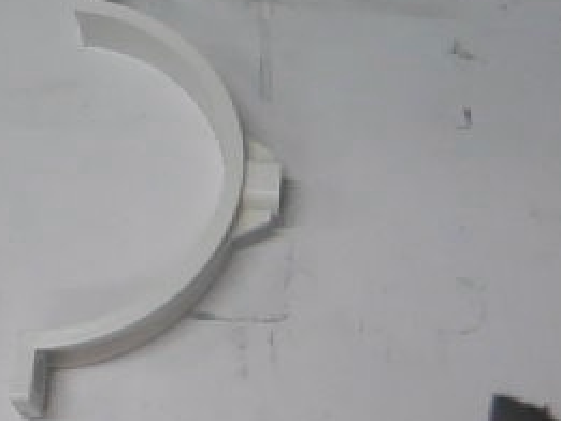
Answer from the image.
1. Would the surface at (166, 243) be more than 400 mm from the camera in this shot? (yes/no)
no
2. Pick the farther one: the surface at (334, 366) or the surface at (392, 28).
surface at (392, 28)
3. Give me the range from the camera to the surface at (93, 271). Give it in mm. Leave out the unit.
330
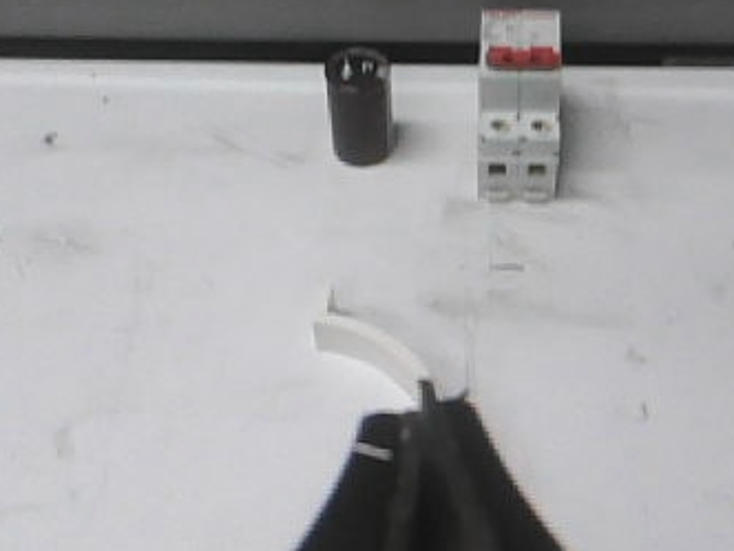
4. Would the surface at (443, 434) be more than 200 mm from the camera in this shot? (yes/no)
no
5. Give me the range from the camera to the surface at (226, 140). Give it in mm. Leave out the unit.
531
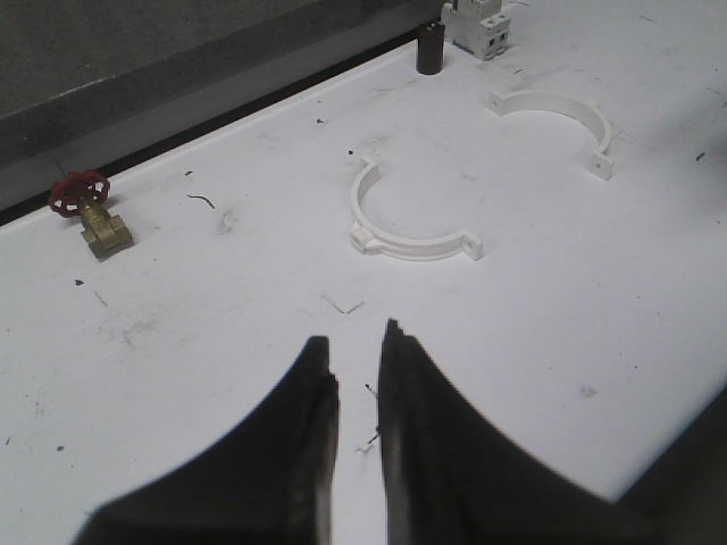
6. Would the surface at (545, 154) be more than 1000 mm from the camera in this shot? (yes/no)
no
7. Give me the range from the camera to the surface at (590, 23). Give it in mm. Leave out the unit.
710
